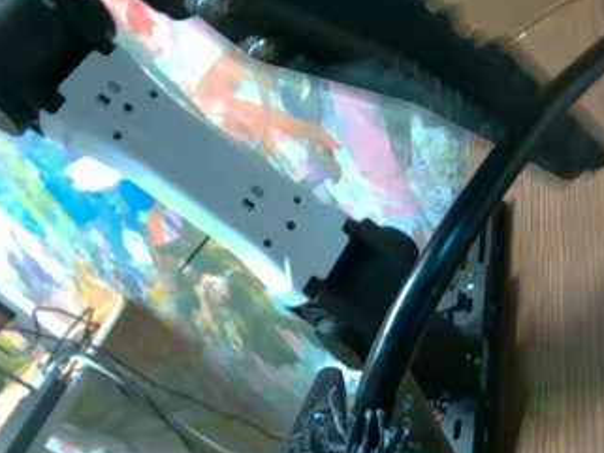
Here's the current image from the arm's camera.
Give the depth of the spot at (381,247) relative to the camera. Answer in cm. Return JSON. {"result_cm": 40.3}
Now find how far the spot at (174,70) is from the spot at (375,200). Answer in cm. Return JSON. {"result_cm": 43.5}
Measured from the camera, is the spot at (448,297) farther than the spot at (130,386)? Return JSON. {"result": false}
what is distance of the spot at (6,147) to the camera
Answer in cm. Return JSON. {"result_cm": 140.8}
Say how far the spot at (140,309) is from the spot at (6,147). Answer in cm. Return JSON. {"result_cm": 52.5}
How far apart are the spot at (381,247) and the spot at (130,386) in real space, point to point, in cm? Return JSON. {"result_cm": 144.3}
